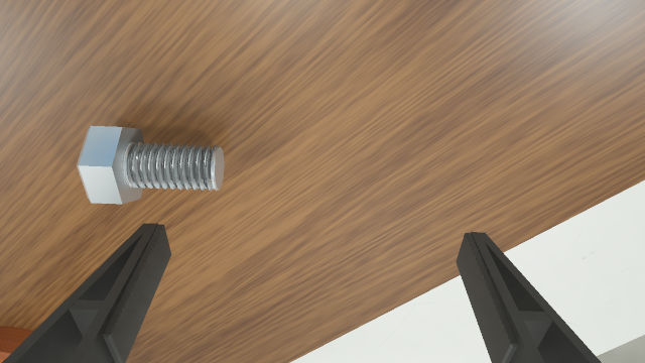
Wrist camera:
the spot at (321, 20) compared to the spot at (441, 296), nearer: spot at (321, 20)
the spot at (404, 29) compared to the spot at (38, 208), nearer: spot at (404, 29)
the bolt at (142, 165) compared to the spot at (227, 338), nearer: bolt at (142, 165)
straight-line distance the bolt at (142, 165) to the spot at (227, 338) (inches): 6.0
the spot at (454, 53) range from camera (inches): 6.5
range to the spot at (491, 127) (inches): 7.2
